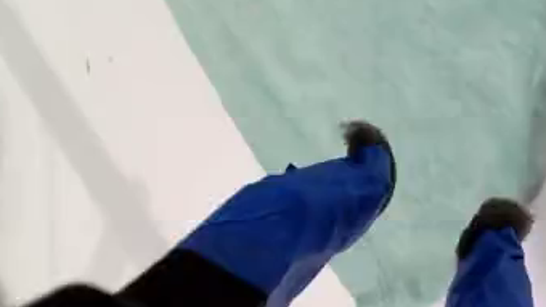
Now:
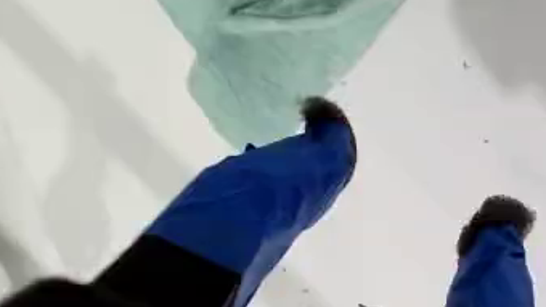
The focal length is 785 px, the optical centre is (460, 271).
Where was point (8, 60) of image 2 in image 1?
[68, 177]
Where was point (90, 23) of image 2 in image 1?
[145, 156]
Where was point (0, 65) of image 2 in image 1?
[60, 180]
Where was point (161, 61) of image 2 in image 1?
[193, 191]
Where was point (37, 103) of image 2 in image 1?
[80, 214]
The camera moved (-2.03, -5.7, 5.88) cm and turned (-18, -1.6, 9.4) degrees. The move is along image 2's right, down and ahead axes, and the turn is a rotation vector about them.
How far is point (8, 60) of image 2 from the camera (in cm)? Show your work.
Match in image 1: (68, 177)
Lens distortion: too large to triangulate
Estimated depth: about 35.8 cm
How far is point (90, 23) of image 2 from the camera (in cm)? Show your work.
Match in image 1: (145, 156)
Lens distortion: small
With the camera's turn undone = (145, 156) rotated by (18, 1.6, -9.4) degrees = (106, -55)
Disparity in y = -55 - 23 = -78 px
Pixels from centre = -55 - 271 = -326 px
Depth = (focal length * move down - pixels from centre * move ahead) / disparity = (785 * (-5.7) - (-326) * 5.88) / (-78) = (-4474.5 - (-1916.88)) / (-78) = -2557.62 / (-78) = 32.8 cm
